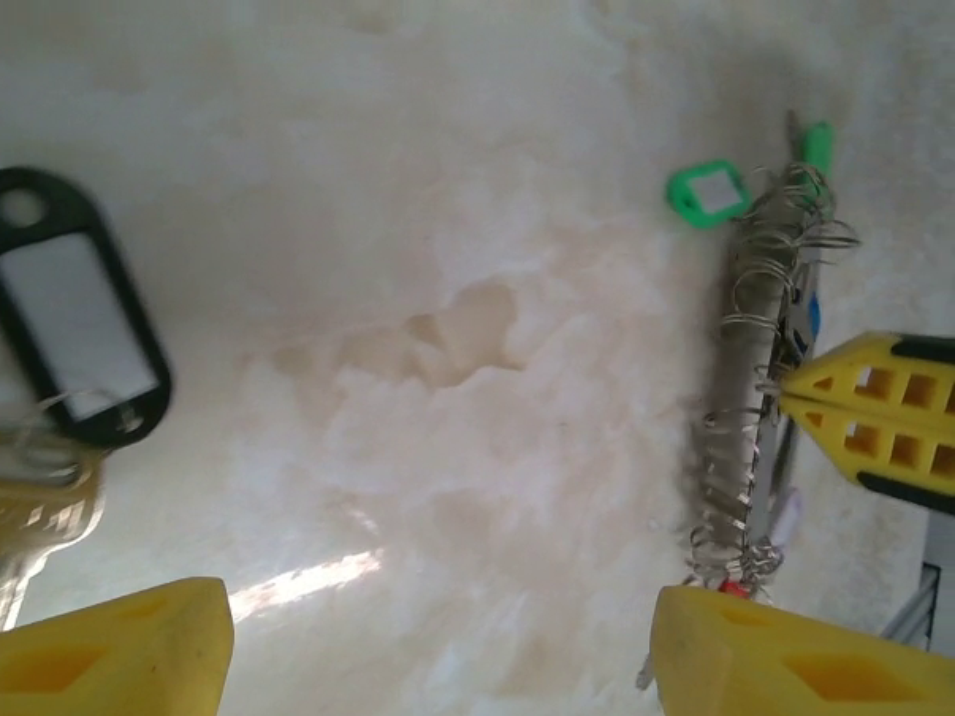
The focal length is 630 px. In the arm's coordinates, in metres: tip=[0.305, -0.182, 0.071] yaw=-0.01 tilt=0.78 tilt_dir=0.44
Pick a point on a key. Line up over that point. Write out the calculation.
Key: at (10, 520)
Where the gripper would land: (266, 513)
Error right in the image ≈ -0.047 m
Error up in the image ≈ 0.010 m
Image right, in the arm's axes = (cos(yaw), sin(yaw)) = (cos(-0.01), sin(-0.01)) = (1.000, -0.010)
Image up, in the arm's axes = (-sin(yaw), cos(yaw)) = (0.010, 1.000)
Move = error right × image right + error up × image up = -0.047 × (1.000, -0.010) + 0.010 × (0.010, 1.000) = (-0.047, 0.010) m
Goal = tip + move = (0.305, -0.182) + (-0.047, 0.010) = (0.258, -0.172) m
Length of the move = √((-0.047)² + 0.010²) = 0.048 m
Lined up to begin with (within 0.02 m)? 0.048 ≥ 0.02, so no
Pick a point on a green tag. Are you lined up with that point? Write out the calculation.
Green tag: at (705, 190)
Where the gripper would land: (266, 513)
Error right in the image ≈ 0.168 m
Error up in the image ≈ 0.086 m
Image right, in the arm's axes = (cos(yaw), sin(yaw)) = (cos(-0.01), sin(-0.01)) = (1.000, -0.010)
Image up, in the arm's axes = (-sin(yaw), cos(yaw)) = (0.010, 1.000)
Move = error right × image right + error up × image up = 0.168 × (1.000, -0.010) + 0.086 × (0.010, 1.000) = (0.169, 0.084) m
Goal = tip + move = (0.305, -0.182) + (0.169, 0.084) = (0.474, -0.098) m
Length of the move = √(0.169² + 0.084²) = 0.189 m
Lined up (within 0.02 m)? 0.189 ≥ 0.02, so no
